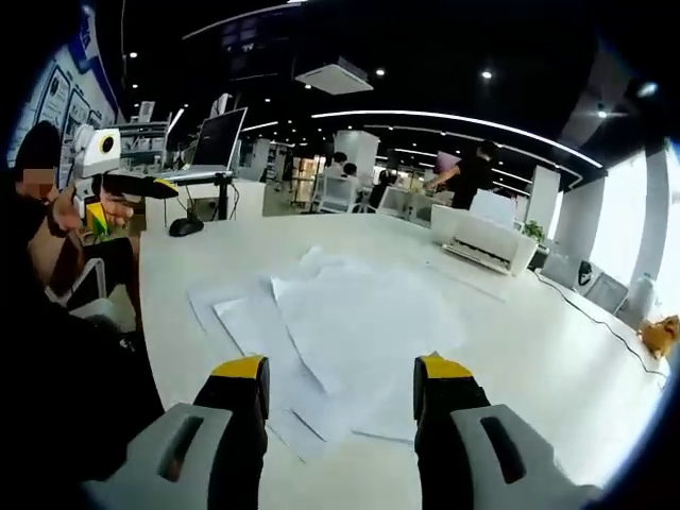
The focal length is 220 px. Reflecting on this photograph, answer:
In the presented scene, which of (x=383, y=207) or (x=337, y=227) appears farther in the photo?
(x=383, y=207)

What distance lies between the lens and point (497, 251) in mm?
663

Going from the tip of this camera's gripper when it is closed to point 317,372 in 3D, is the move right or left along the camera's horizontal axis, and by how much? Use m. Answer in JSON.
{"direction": "left", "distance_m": 0.033}

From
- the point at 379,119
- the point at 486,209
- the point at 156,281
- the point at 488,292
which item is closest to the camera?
the point at 156,281

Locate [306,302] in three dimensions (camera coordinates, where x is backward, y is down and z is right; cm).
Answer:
(-29.9, 6.0, -4.7)

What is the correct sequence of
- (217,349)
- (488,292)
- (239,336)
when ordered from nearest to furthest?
1. (217,349)
2. (239,336)
3. (488,292)

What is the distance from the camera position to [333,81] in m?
2.612

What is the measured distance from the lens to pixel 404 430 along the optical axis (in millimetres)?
138

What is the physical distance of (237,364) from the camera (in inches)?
3.36

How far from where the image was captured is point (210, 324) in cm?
21.6

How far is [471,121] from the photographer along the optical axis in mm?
3034

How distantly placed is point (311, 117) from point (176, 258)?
5509 millimetres

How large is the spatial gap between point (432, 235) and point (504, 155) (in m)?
5.397

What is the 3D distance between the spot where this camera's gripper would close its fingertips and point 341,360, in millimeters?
96

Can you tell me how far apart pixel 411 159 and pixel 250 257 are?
530.2 centimetres

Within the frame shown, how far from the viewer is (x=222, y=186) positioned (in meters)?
0.780

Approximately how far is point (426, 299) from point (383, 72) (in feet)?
10.998

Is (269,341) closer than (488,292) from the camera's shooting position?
Yes

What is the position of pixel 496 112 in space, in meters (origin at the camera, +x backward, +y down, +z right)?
(-2.502, -2.505, 2.670)

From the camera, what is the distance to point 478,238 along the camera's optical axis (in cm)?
69.8

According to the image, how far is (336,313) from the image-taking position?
288mm

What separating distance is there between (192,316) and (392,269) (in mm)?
389

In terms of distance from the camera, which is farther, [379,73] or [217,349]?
[379,73]

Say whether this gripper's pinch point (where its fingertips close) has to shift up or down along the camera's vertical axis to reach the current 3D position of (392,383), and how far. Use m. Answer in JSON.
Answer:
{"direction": "down", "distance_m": 0.066}

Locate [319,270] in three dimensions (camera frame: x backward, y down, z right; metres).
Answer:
(-0.405, 0.022, -0.039)

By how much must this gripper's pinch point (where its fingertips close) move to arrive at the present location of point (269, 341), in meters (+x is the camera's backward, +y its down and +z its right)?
(-0.089, 0.033, -0.087)

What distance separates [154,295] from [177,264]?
0.107 meters
